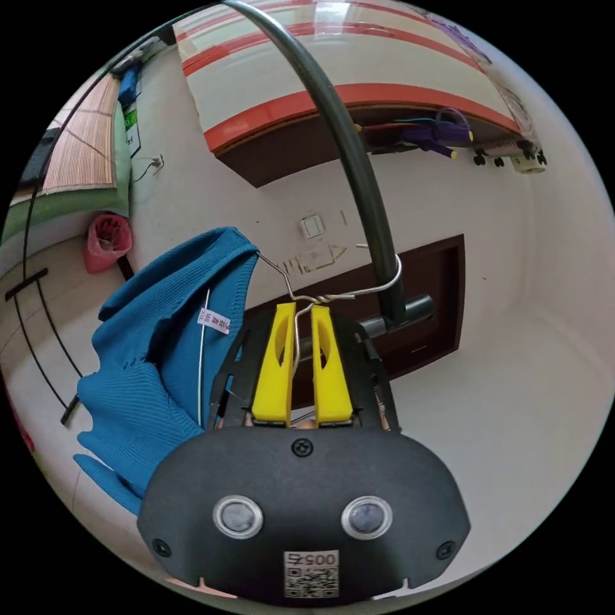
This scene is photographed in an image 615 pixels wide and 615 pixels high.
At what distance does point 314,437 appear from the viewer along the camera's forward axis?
0.152 ft
